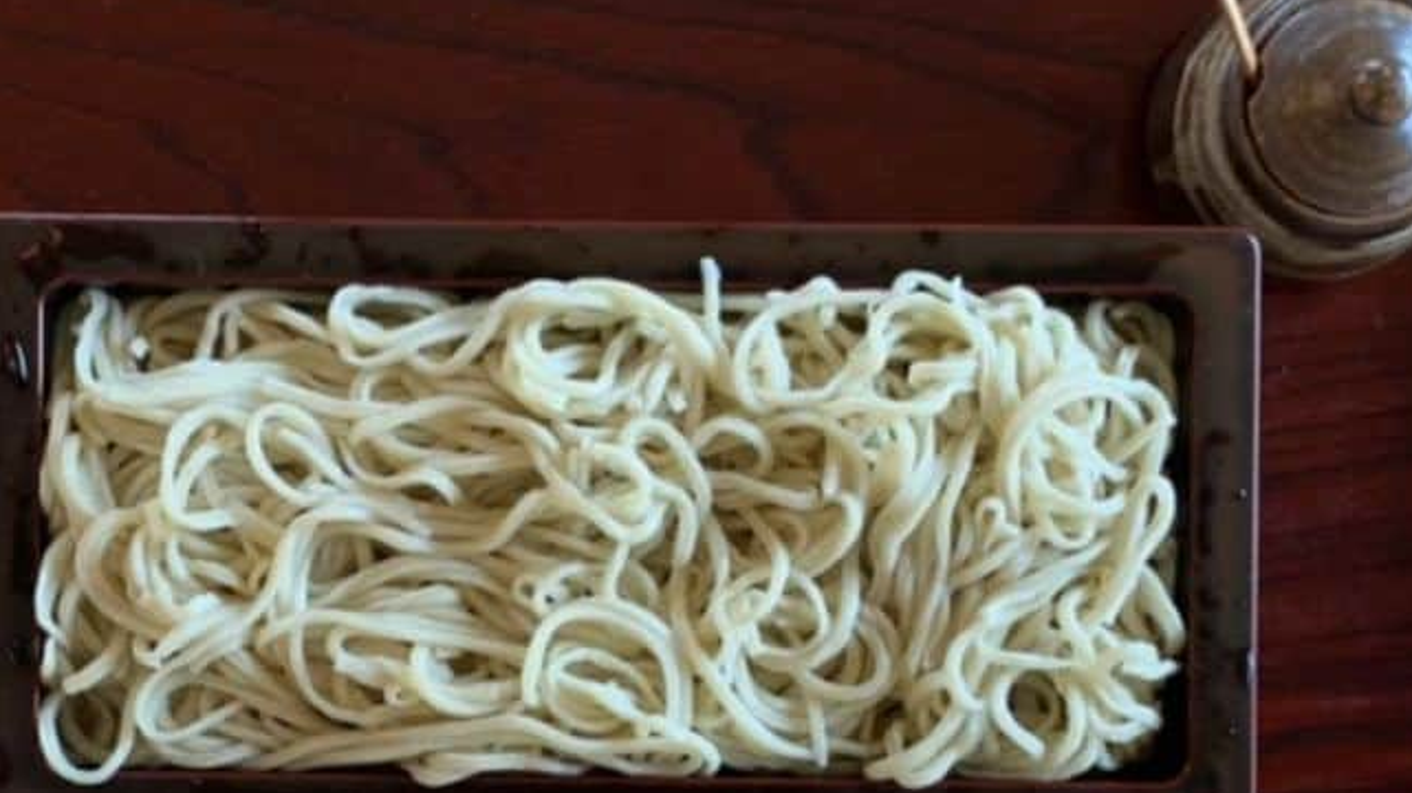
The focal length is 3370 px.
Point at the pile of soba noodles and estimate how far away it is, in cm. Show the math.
Pixel: (606, 529)
Edge pixels: (56, 538), (1168, 529)
Size in the image = √((1168 − 56)² + (538 − 529)²) = 1112 px
True size ≈ 18.7 cm
Distance from the camera = focal length × true size ÷ size in the image = 3370 × 18.7 ÷ 1112 = 56.7 cm
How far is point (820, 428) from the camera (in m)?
0.563
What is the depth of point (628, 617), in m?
0.568
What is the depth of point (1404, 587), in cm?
60.2
